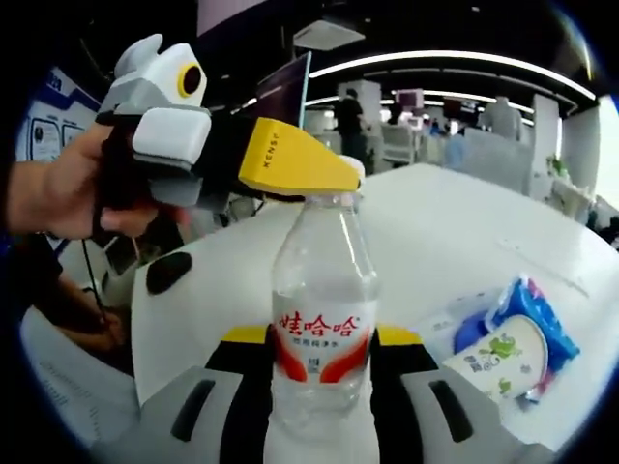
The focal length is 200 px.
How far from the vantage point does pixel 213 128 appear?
0.205ft

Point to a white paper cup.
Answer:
(498, 358)

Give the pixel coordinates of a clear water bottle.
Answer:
[322, 319]

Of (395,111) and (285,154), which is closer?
(285,154)

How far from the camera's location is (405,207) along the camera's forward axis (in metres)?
0.442

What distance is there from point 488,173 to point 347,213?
3.942 ft

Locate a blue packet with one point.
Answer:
(527, 309)

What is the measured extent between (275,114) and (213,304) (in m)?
0.515

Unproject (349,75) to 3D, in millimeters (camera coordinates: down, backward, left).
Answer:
(-4145, -4082, -807)

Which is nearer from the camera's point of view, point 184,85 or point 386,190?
point 184,85

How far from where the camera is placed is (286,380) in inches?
3.17

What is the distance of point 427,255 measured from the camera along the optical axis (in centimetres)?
28.6

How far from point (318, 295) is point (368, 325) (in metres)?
0.030

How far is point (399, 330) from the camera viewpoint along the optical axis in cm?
9.2

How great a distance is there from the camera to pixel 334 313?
7.9 centimetres

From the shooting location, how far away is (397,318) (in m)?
0.199

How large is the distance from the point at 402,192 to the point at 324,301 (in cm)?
53.0

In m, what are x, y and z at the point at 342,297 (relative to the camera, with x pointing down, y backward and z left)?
(0.025, -0.080, -0.010)

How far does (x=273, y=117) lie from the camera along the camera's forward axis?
20.27 inches

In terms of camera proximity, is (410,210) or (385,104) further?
(385,104)
